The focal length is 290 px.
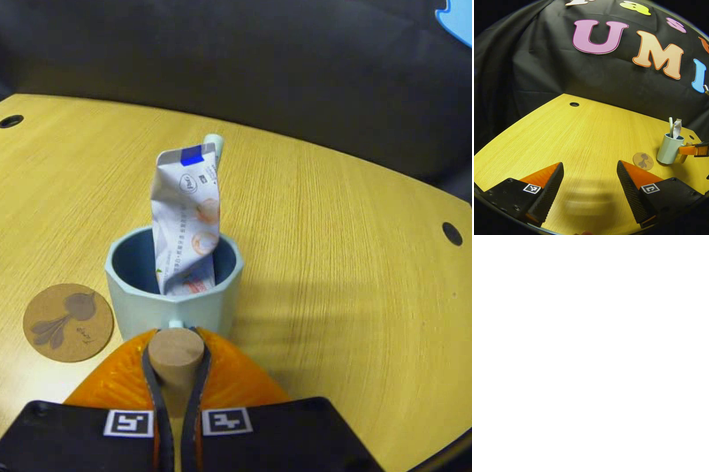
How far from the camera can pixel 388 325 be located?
244 mm

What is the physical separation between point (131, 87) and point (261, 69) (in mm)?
245

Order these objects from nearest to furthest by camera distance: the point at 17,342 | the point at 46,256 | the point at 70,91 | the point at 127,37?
the point at 17,342, the point at 46,256, the point at 127,37, the point at 70,91

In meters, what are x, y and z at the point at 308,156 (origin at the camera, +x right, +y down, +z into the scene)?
(0.117, -0.136, 0.421)

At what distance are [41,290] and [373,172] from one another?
49.5cm

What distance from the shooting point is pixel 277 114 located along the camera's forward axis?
447 millimetres

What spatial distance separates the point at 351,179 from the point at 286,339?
29.3cm

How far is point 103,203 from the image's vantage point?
0.917ft

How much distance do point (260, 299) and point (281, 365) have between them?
0.227 feet

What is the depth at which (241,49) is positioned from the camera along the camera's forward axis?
35.9 centimetres

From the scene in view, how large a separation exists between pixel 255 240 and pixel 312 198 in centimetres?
11.7

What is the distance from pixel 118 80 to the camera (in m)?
0.42

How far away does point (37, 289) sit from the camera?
200mm

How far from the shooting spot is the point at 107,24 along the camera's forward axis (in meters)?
0.32

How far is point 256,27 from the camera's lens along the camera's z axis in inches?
12.60

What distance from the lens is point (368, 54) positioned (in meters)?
0.32

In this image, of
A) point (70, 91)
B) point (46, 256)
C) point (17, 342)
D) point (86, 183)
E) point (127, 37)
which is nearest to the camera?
point (17, 342)

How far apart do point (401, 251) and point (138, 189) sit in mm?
334

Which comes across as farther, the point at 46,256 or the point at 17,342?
the point at 46,256

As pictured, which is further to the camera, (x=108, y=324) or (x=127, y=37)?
(x=127, y=37)

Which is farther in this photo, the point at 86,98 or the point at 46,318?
the point at 86,98

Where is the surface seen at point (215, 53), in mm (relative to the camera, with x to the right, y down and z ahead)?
(-17, -330, 369)

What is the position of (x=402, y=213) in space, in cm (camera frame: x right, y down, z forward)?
(25.1, -3.1, 36.9)
